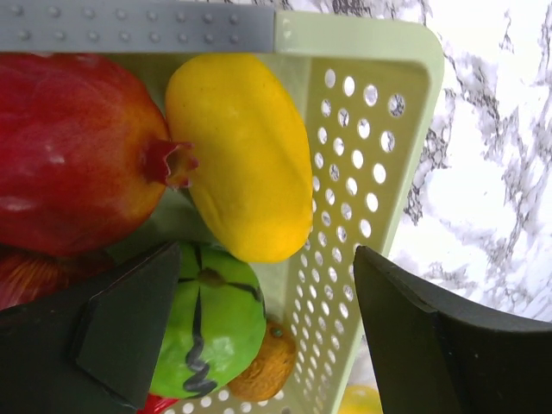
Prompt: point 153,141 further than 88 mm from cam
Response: yes

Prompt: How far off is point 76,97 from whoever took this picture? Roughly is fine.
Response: about 94 mm

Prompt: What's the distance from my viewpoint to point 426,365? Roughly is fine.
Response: about 75 mm

